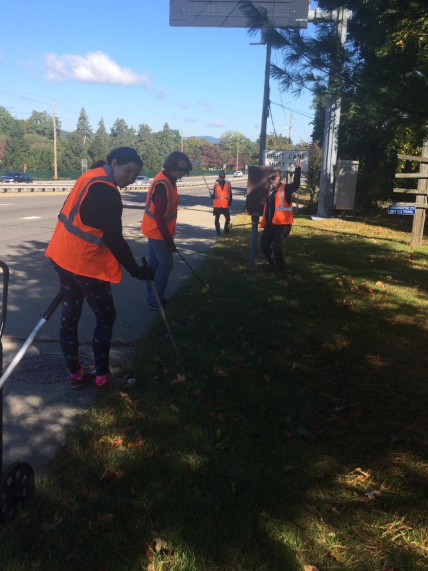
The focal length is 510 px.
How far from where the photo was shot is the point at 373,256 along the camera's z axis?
11899 millimetres

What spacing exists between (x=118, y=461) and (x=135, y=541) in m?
0.74

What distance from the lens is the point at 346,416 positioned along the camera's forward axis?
13.6 ft

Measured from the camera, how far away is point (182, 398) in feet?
13.8

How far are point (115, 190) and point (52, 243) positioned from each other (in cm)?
64

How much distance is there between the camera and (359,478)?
3.30 m

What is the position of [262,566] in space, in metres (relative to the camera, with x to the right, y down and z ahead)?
(0.23, 1.36, 2.49)

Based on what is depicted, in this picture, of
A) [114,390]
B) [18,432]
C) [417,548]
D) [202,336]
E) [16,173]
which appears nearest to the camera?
[417,548]

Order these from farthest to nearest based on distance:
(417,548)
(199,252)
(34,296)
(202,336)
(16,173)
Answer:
(16,173), (199,252), (34,296), (202,336), (417,548)

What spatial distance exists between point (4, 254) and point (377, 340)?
7.83 metres

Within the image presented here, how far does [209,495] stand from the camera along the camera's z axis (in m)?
2.99

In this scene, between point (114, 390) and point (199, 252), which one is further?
point (199, 252)

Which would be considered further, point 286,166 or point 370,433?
point 286,166

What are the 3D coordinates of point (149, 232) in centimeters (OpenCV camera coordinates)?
(-83, -68, 660)

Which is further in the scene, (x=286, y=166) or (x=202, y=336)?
(x=286, y=166)

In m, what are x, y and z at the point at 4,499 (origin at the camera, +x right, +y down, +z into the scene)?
(-1.06, 1.09, 2.62)

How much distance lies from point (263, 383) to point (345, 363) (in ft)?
3.57

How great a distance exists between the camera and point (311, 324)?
6507 mm

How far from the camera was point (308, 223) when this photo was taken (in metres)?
19.9

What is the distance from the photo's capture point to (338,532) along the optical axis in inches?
110

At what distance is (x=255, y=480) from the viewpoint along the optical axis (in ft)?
10.4

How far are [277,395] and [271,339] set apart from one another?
1468 millimetres

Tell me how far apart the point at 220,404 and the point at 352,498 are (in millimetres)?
1386
